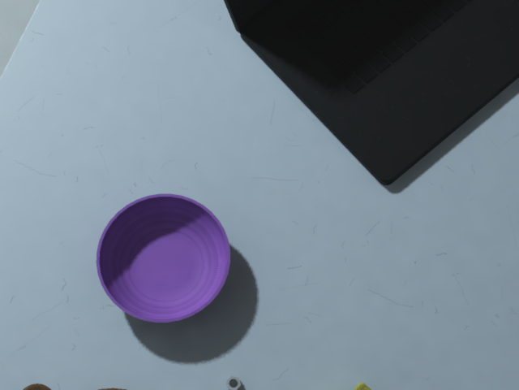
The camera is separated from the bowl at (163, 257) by one hundred eight centimetres.
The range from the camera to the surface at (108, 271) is one hundred six centimetres.
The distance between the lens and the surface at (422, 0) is one hundred seventeen centimetres.
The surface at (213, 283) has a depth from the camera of one hundred six centimetres.
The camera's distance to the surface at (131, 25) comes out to one hundred seventeen centimetres.
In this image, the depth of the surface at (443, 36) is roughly one hundred sixteen centimetres.
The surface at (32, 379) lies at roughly one hundred four centimetres from the camera.
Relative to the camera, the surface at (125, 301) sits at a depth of one hundred five centimetres.
